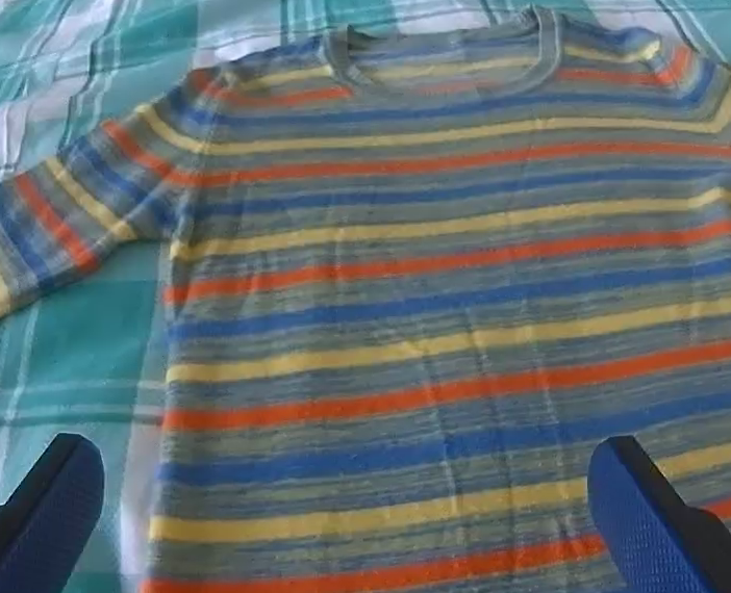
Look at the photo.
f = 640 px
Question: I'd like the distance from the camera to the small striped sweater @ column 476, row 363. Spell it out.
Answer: Thirty-one centimetres.

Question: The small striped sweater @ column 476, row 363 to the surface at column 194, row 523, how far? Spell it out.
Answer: Fifteen centimetres.

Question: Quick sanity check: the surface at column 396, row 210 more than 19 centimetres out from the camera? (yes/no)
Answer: Yes.

